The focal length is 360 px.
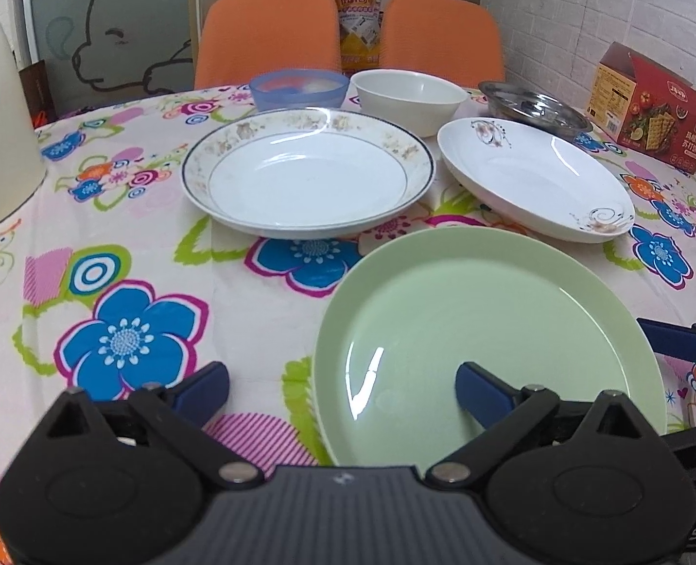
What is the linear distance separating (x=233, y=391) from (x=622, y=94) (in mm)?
620

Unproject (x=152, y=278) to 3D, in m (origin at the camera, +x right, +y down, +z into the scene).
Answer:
(-0.112, -0.002, 0.187)

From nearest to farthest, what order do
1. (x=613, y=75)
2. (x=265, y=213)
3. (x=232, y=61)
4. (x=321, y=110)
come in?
(x=265, y=213) < (x=321, y=110) < (x=613, y=75) < (x=232, y=61)

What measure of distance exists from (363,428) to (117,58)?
1.597m

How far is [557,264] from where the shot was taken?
0.190 metres

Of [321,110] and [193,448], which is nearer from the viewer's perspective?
[193,448]

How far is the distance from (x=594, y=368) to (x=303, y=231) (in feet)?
0.566

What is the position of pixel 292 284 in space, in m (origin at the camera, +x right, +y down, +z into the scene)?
(-0.029, 0.001, 0.190)

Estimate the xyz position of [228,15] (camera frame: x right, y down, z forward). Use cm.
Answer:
(-29.1, -64.9, 66.7)

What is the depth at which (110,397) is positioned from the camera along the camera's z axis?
0.135m

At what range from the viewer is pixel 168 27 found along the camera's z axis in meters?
0.992

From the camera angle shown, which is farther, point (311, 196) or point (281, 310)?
point (311, 196)

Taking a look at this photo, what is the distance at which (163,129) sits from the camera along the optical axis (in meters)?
0.330

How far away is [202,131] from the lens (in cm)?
32.3

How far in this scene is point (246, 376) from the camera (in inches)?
5.97

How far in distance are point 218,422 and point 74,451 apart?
3.38 inches

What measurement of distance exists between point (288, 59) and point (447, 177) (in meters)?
0.678

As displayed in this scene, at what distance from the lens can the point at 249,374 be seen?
152 mm

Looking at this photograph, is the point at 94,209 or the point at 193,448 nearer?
the point at 193,448

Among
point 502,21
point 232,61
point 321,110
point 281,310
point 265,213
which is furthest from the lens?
point 502,21

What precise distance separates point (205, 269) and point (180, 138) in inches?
7.83

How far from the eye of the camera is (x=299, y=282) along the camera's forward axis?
19.1cm

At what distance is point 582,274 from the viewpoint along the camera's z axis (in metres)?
0.182
